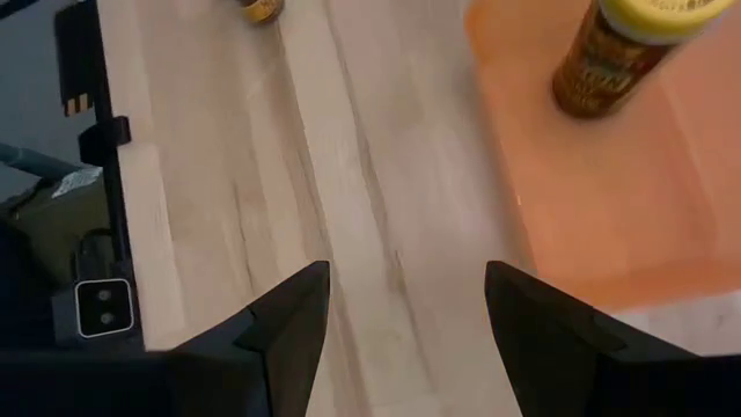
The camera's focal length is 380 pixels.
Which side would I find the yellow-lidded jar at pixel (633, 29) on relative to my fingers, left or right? That's right.
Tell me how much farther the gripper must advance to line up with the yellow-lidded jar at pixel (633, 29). About 0.076 m.
